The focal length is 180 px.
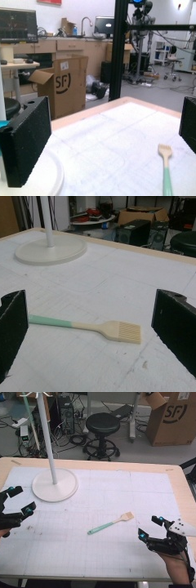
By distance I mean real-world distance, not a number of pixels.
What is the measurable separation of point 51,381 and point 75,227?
2911 mm

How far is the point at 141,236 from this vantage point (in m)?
1.80

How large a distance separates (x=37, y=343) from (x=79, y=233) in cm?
275.3

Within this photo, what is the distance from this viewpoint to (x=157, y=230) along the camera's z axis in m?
1.70

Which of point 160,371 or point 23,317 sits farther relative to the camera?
point 160,371

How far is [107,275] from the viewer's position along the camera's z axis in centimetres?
38.1

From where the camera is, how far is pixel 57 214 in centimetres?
226.6

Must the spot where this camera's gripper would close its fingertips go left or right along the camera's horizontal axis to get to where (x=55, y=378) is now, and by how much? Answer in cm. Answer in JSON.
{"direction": "left", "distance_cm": 4.0}

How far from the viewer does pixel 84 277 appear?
37.7 centimetres

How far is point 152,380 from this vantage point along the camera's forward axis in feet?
0.65

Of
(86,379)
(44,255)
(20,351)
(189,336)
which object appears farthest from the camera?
(44,255)

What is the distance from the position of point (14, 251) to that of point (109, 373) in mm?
463

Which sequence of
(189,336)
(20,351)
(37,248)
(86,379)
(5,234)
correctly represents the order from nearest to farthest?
(189,336) → (86,379) → (20,351) → (37,248) → (5,234)

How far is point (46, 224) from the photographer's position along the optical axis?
45.9 centimetres

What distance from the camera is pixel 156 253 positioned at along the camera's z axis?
49.8 centimetres

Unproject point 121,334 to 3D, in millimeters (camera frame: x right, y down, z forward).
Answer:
(30, 54, 242)

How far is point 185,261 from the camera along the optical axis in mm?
448

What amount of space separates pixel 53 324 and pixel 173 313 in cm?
19.7

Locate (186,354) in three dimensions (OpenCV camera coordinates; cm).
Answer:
(3.8, 2.6, 8.3)

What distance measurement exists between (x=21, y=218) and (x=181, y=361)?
2286mm

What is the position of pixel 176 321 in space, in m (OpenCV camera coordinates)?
(0.036, 0.013, 0.089)

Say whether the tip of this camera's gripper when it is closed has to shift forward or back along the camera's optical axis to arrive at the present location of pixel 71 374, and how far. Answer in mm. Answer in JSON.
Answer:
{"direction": "forward", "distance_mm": 85}

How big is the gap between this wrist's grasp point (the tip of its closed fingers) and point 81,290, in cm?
22.6

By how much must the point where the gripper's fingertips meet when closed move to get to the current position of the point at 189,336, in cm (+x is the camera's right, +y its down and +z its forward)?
(4.6, 1.2, -3.1)

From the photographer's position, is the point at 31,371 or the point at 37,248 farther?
the point at 37,248

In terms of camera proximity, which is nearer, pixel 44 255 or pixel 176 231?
pixel 44 255
